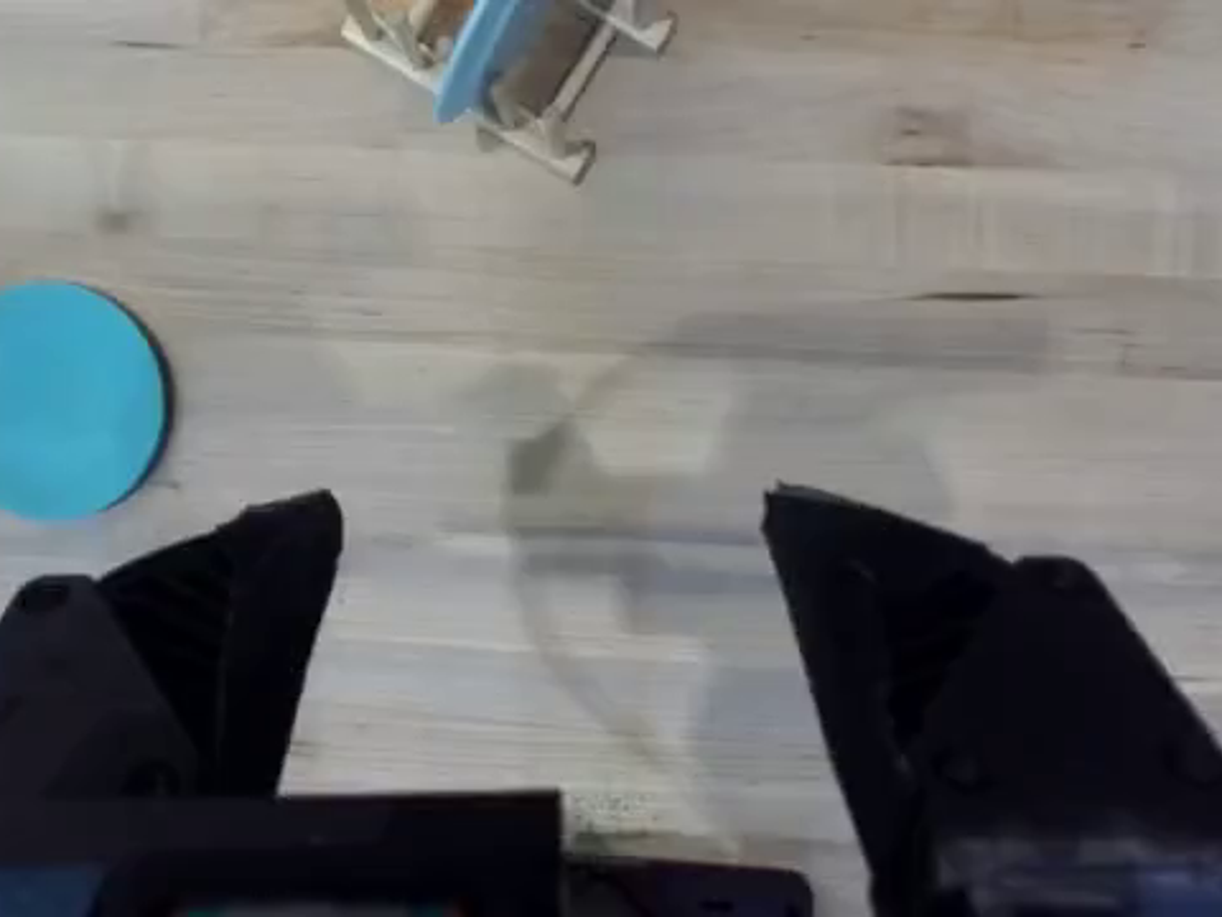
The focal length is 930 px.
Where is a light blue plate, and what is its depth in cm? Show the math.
Position in the image: (52, 385)
Edges: (50, 284), (50, 518)
Apparent size = 518 - 284 = 234 px
Physical size: about 11.3 cm
Depth = focal length * physical size / apparent size = 930 * 11.3 / 234 = 44.9 cm
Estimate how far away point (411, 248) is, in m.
0.441
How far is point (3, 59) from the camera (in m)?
0.449
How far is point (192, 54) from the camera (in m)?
0.443
